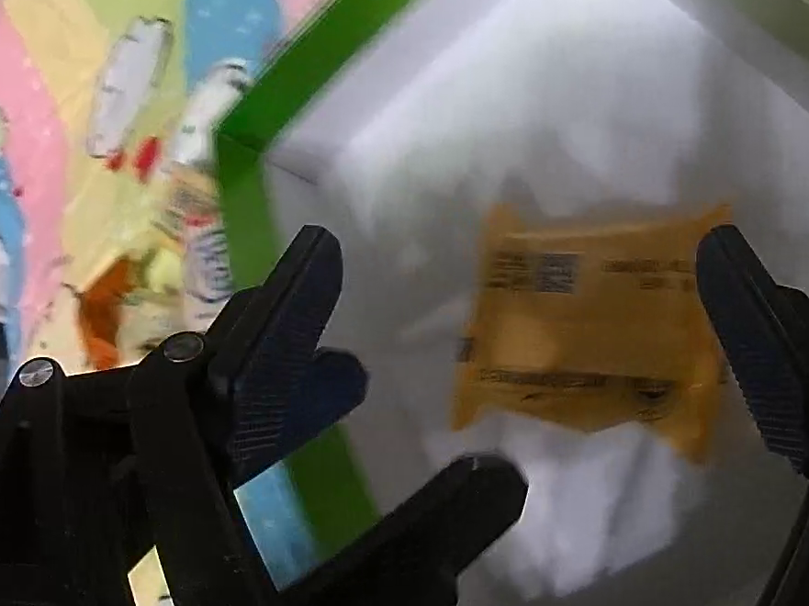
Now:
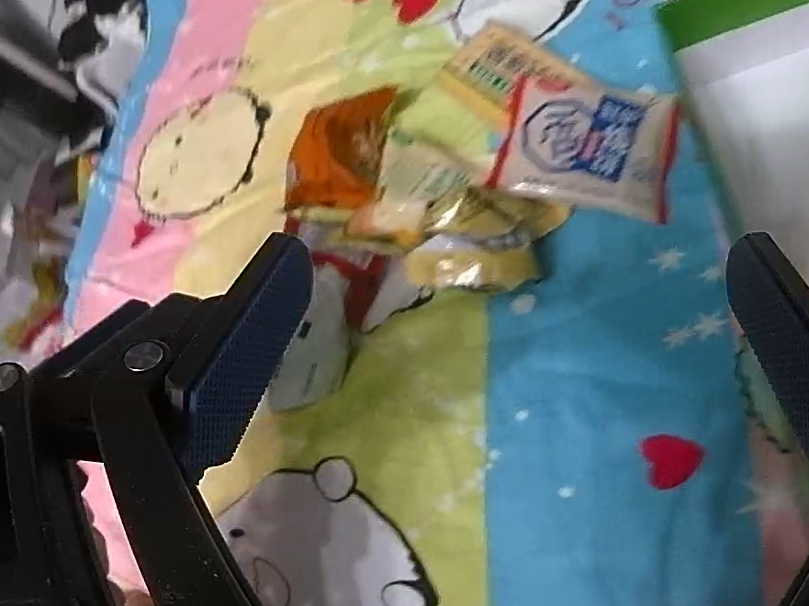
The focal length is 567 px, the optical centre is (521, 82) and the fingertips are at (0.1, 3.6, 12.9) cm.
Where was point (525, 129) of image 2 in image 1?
[189, 269]
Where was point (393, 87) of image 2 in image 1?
[127, 254]
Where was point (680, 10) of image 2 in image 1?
[248, 107]
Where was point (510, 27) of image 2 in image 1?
[183, 164]
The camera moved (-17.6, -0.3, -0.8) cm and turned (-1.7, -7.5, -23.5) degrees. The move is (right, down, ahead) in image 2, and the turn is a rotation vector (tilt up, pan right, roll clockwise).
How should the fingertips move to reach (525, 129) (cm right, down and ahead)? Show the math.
Same point in image 1: (189, 269)
Lens distortion: too large to triangulate
Depth ≈ 29.8 cm
Right of the camera = (x - centre x) × depth / focal length = (525 - 521) × 29.8 / 567 = 0.2 cm
Down from the camera = (y - centre y) × depth / focal length = (129 - 82) × 29.8 / 567 = 2.5 cm
Offset = (right, down, depth) - fingertips = (0.2, 2.5, 29.8) - (0.1, 3.6, 12.9) = (0.1, -1.1, 16.9) cm
If I closed now, would that point be between the fingertips? no
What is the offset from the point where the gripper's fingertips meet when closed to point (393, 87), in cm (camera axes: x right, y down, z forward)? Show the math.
Same point in image 1: (127, 254)
Lens distortion: too large to triangulate
Depth ≈ 36.2 cm
Right of the camera ≈ -8.3 cm
Down from the camera ≈ 0.4 cm
Offset = (right, down, depth) - fingertips = (-8.3, 0.4, 36.2) - (0.1, 3.6, 12.9) = (-8.4, -3.2, 23.3) cm
If I closed now, would that point be between the fingertips? no
